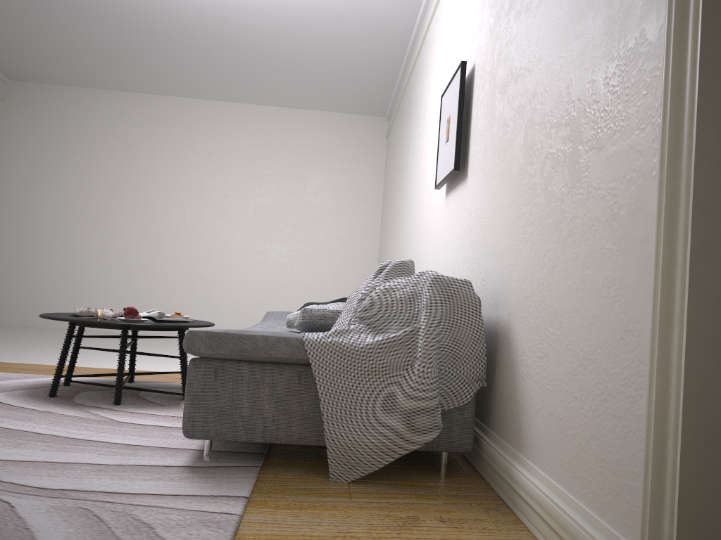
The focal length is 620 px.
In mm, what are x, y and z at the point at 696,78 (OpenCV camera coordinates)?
(590, -365, 1183)

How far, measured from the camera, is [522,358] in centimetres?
210

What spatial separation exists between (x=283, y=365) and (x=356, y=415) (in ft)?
1.07

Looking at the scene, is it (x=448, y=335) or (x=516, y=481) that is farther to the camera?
(x=448, y=335)

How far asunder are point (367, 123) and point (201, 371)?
6.85 m

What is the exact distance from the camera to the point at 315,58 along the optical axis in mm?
6698

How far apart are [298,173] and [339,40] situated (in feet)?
8.61

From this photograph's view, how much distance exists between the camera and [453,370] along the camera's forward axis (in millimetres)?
2322

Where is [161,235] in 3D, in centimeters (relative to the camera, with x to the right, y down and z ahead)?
(-299, -47, 832)

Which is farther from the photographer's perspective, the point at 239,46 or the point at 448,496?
the point at 239,46

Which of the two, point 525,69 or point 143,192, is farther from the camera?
point 143,192

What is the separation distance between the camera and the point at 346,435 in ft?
7.20

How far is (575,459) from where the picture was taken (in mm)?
1604

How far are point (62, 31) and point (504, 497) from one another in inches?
260

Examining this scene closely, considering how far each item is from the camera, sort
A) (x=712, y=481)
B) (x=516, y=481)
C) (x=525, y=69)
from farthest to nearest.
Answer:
(x=525, y=69) > (x=516, y=481) > (x=712, y=481)

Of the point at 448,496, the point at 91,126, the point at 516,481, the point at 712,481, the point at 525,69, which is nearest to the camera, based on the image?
the point at 712,481

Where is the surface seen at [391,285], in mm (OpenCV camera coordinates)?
(25, 56, 2438)

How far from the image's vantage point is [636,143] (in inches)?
55.5

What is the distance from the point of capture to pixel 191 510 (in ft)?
5.83

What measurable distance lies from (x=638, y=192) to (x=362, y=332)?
1.23 meters

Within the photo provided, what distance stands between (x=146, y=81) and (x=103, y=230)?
2.03 metres

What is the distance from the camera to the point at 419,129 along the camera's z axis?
5.20 meters

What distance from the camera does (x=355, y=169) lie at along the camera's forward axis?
860 centimetres
